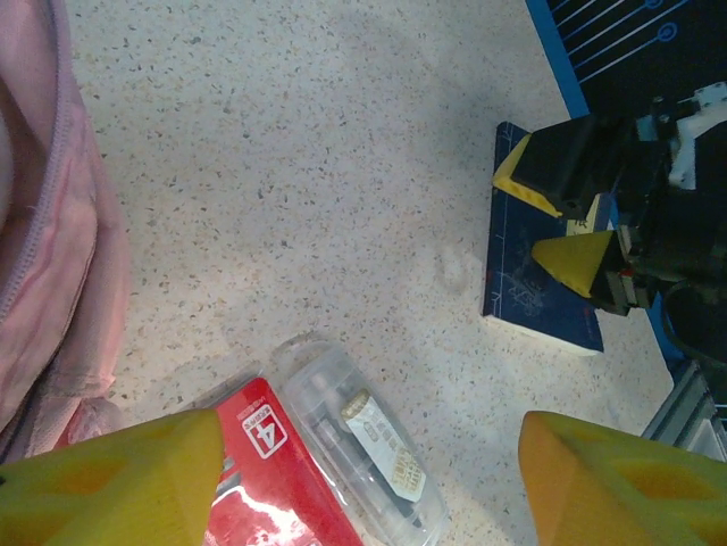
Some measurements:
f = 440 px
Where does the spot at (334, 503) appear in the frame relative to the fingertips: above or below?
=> Below.
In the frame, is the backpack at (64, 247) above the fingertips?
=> Yes.
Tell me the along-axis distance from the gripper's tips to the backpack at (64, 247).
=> 5.8 centimeters.
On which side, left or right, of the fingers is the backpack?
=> Left.
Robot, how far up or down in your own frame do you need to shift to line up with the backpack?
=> 1.7 centimeters up.
